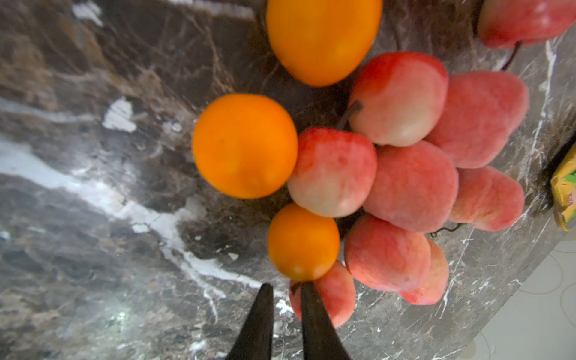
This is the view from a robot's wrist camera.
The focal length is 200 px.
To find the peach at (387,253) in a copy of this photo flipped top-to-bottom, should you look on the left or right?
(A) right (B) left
(A) right
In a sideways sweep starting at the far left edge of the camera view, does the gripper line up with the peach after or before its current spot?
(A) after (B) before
(A) after
